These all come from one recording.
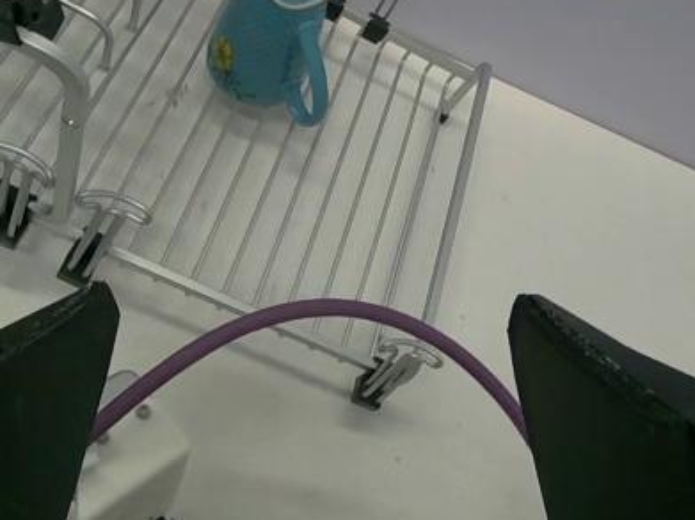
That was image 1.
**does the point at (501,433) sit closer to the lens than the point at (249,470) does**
No.

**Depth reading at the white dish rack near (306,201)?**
597 millimeters or so.

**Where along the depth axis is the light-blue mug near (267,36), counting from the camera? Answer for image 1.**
Around 487 millimeters.

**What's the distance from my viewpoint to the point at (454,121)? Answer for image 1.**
Somewhere near 697 millimeters.

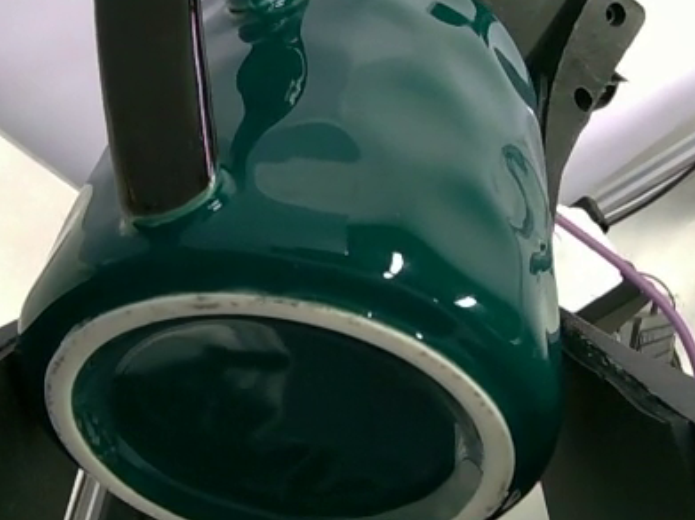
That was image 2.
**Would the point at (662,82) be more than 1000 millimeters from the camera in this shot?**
No.

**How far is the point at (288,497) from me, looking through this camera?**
Approximately 113 millimeters.

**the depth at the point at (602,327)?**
The depth is 514 millimeters.

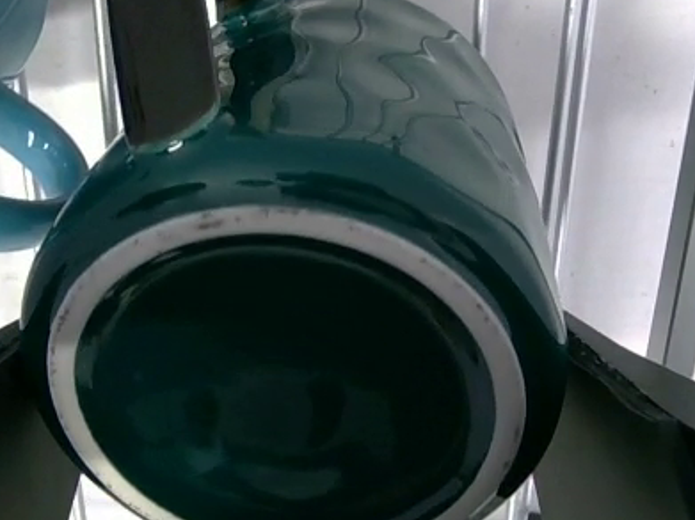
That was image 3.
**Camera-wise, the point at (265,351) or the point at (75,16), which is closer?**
Pretty sure it's the point at (265,351).

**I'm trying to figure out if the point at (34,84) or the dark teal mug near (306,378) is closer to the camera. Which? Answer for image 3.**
I'd say the dark teal mug near (306,378).

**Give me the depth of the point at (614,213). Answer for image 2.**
788 millimeters.

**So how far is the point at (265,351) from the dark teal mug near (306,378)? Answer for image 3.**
Somewhere around 7 millimeters.

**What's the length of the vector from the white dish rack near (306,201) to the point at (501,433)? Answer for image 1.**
Somewhere around 256 millimeters.

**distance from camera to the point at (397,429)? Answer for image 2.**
I'd estimate 97 millimeters.

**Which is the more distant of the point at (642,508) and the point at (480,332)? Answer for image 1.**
the point at (480,332)

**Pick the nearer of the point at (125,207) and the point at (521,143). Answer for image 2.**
The point at (125,207) is closest.

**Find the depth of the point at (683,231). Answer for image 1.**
I'd say 771 millimeters.

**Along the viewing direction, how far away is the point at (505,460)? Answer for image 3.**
Close to 103 millimeters.

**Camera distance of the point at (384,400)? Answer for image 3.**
97 millimeters.

